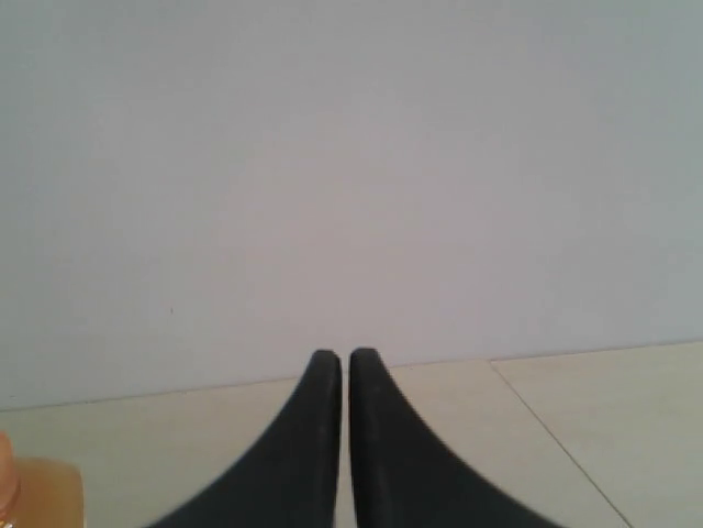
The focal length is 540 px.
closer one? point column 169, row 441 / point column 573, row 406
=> Should be point column 169, row 441.
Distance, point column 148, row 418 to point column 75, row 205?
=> It comes to 0.229 m.
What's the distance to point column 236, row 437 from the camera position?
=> About 0.544 m from the camera.
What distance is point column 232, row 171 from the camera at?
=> Maybe 0.508 m.
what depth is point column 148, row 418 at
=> Depth: 0.560 m.
